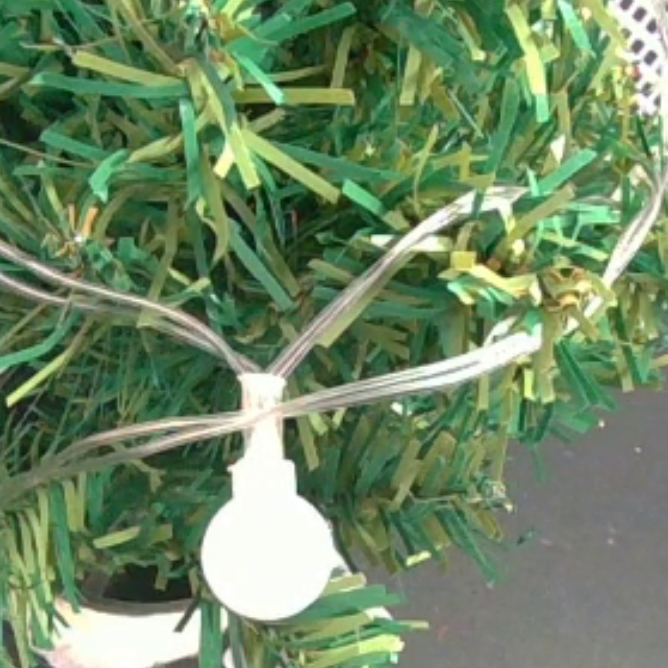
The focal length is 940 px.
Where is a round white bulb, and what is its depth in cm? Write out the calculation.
Pixel: (269, 549)
Endpoints: (220, 601), (313, 508)
Size in the image = sqrt((313 - 220)^2 + (601 - 508)^2) = 132 px
Actual size ≈ 1.5 cm
Depth = focal length * actual size / size in the image = 940 * 1.5 / 132 = 10.7 cm
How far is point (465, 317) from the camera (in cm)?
11.2
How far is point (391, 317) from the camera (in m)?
0.11
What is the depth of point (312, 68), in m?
0.12
